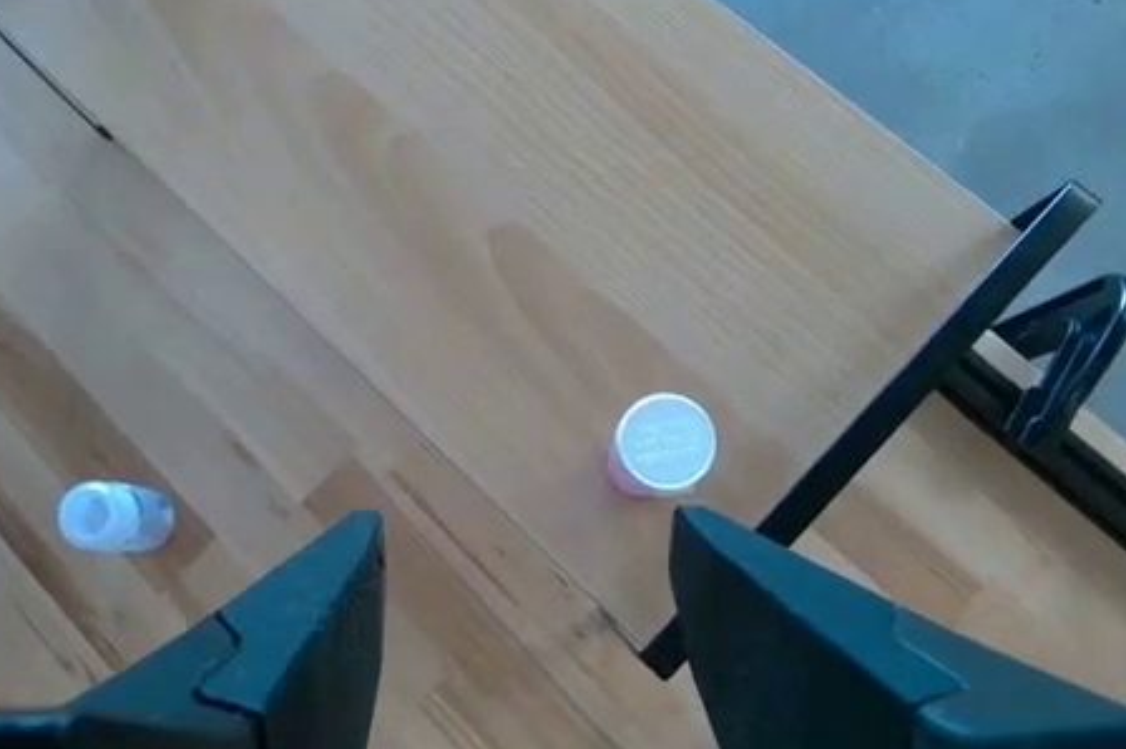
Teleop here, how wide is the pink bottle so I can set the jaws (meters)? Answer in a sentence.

The estimated width of the pink bottle is 0.029m.

